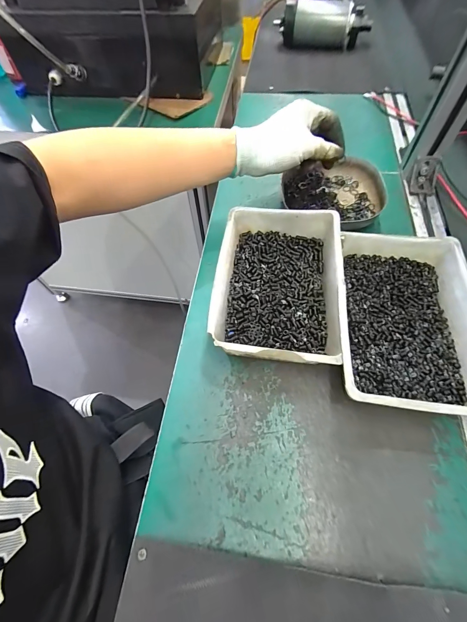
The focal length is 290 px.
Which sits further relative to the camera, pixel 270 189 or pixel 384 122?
pixel 384 122

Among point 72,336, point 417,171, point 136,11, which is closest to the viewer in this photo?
point 417,171

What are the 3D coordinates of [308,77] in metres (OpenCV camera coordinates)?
(0.191, -0.597, 0.735)

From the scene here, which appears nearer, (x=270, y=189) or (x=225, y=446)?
(x=225, y=446)

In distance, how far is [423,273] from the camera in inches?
13.84

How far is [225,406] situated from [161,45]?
64.7 cm

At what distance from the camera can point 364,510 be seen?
258 millimetres

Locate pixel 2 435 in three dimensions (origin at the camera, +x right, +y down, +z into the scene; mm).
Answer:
(-170, 92, 212)

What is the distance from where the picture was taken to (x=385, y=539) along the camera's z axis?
0.247 m

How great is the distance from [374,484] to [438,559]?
6.5 centimetres

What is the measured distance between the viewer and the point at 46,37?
54.1cm

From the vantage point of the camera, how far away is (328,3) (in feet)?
2.197

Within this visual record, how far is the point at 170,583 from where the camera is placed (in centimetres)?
23.7

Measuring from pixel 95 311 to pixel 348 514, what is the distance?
118.0 centimetres

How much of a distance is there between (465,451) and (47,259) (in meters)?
0.444

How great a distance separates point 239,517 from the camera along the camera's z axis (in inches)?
10.18

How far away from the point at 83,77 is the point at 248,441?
2.430ft

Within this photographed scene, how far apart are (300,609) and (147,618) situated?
0.392 ft

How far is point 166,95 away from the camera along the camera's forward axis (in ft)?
1.962

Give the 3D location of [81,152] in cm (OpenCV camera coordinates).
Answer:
(-15.1, -15.7, 28.6)

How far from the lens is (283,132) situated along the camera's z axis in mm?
350

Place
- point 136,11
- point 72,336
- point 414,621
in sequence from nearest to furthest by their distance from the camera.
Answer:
point 414,621, point 136,11, point 72,336

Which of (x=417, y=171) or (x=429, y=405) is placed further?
(x=417, y=171)
